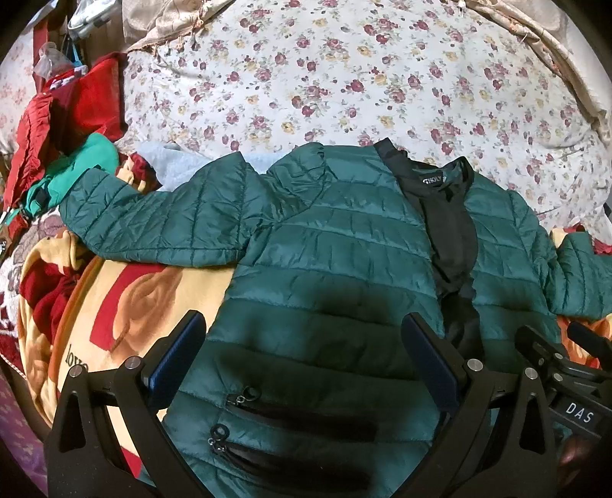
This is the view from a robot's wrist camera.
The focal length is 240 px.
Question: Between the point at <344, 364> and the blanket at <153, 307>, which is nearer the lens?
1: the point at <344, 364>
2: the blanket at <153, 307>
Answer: 1

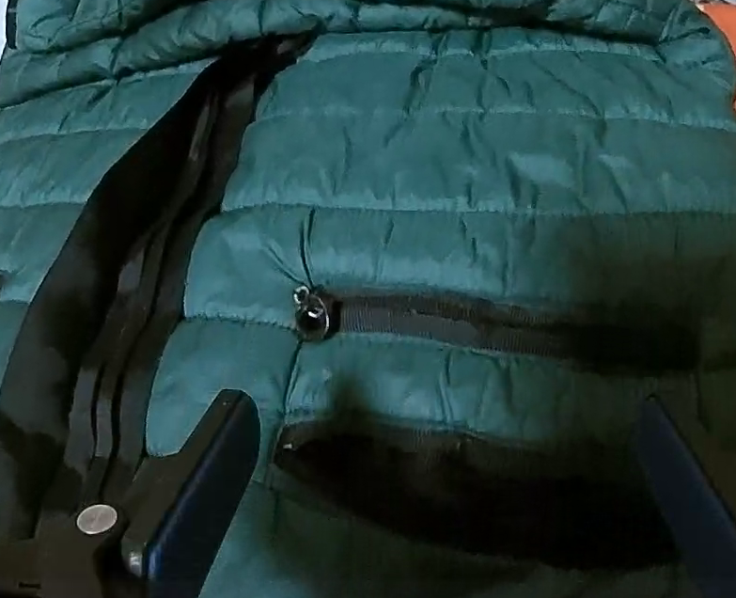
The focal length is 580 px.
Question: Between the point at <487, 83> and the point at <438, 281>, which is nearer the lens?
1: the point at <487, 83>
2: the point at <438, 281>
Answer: 2

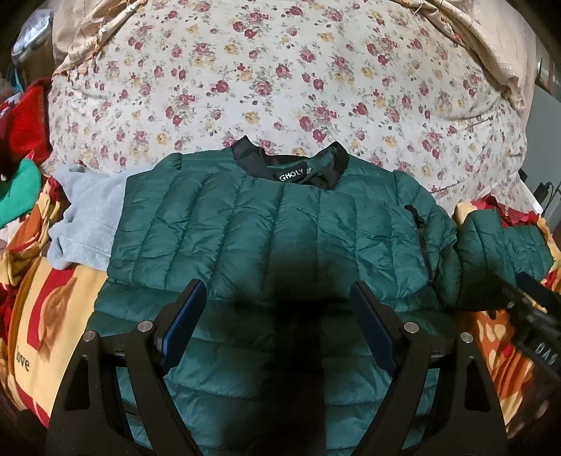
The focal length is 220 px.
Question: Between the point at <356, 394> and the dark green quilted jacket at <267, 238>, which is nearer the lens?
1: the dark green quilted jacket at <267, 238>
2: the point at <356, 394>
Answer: 2

